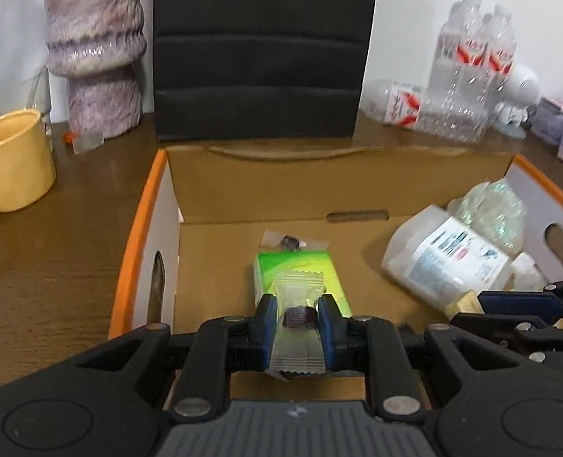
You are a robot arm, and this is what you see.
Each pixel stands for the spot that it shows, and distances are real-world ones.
**What distance separates point <546, 422> from point <542, 226>? No need to be exact.**
About 30 cm

**Checking: how far is point <210, 298> from my camera right now? No need to be exact.**
About 24 cm

**Is point <546, 422> further back in the scene than point <485, 220>? (Y/N)**
N

**Which sits closer to the camera, point <415, 65> or point <476, 255>, in this frame?**
Point <476, 255>

**From the camera, how far is point <542, 226>? No need to be exact.**
About 27 cm

**Guess how far point <539, 241> is from the lens. No need to be exact.**
About 27 cm

**Quick check: how far is point <415, 65> from point <476, 255>? No need to be exact.**
About 43 cm

